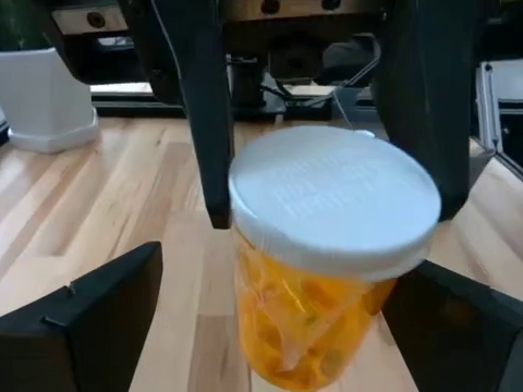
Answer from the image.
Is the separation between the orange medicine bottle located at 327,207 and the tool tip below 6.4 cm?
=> Yes.
